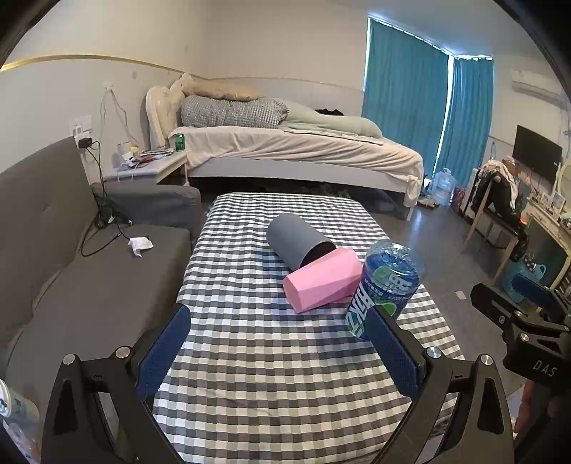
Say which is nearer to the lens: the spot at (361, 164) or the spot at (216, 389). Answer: spot at (216, 389)
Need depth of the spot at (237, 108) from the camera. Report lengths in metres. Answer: 1.4
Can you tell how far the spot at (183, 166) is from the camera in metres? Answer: 1.3
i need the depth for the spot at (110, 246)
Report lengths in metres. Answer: 0.7
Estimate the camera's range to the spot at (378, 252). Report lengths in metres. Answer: 0.2
